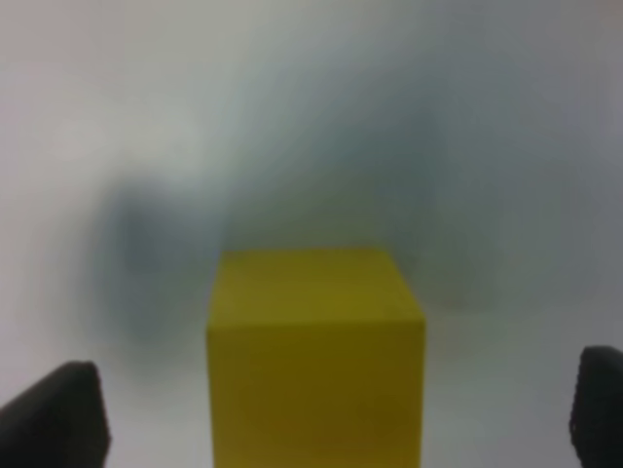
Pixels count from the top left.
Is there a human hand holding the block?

No, there is no human hand in view.

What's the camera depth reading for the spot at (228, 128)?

0.138 metres.

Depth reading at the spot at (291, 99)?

0.138 metres.

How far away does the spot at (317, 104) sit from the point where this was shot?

0.139 metres.

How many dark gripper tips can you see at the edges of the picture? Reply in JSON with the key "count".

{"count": 2}

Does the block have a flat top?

Yes, it's flat on top.

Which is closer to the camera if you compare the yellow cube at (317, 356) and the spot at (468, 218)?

The yellow cube at (317, 356).

